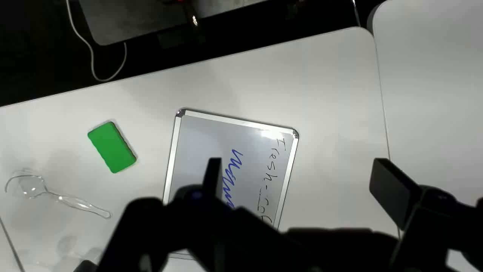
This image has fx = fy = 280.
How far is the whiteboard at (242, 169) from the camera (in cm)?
65.2
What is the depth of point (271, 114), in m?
0.63
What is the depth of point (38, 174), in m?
0.60
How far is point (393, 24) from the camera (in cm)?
61.7
